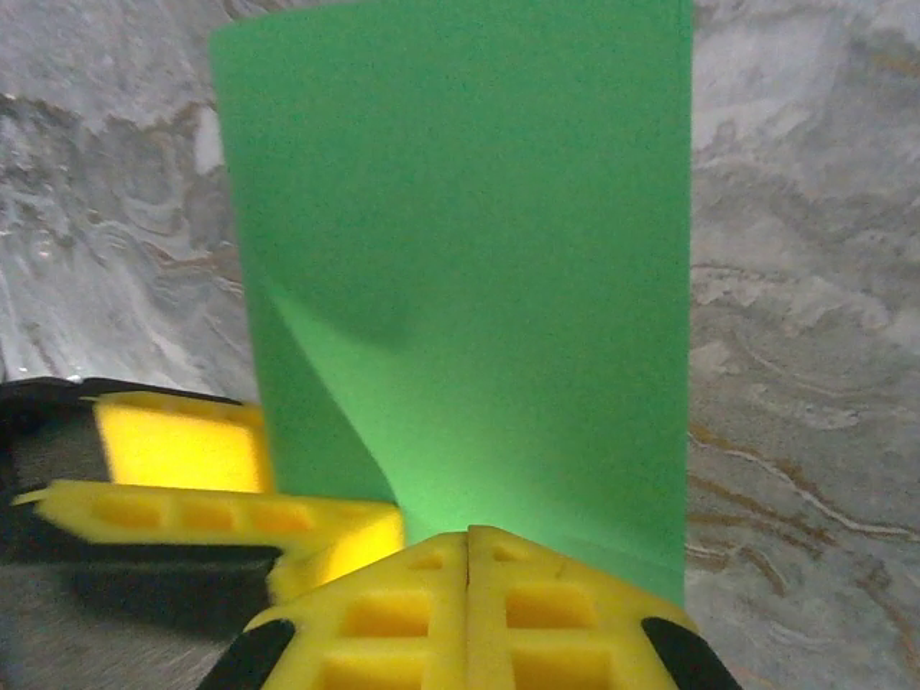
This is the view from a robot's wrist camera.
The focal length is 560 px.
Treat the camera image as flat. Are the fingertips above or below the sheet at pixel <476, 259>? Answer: In the camera image, the fingertips are below the sheet at pixel <476, 259>.
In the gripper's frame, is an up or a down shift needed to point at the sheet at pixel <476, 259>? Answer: Shift up.
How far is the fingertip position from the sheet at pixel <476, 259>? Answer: I estimate 0.052m.
